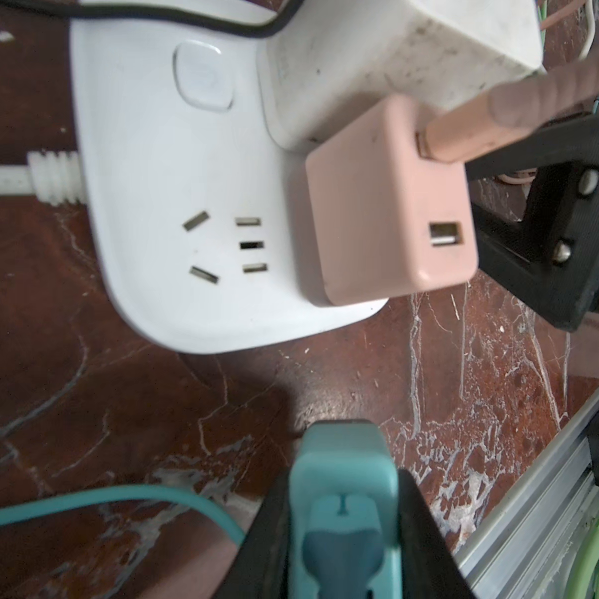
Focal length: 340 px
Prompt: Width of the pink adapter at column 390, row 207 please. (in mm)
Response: Looks like 40mm.

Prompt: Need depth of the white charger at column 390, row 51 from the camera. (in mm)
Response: About 68mm.

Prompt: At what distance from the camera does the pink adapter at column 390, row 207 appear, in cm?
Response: Maybe 7.2cm.

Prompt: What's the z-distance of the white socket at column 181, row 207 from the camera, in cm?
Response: Roughly 8.8cm.

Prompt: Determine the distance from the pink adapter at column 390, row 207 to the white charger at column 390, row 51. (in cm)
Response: That's roughly 2.9cm.

